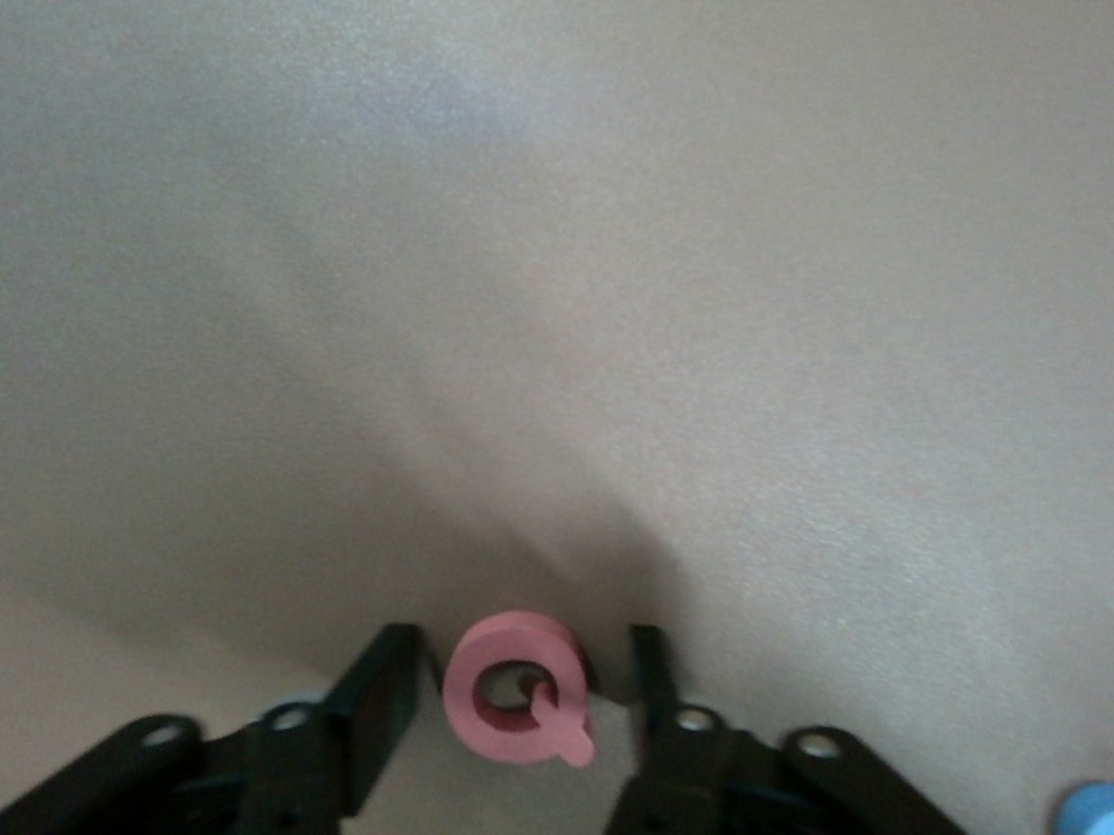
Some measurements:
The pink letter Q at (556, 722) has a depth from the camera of 5.8 inches.
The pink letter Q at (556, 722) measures 1.2 inches across.
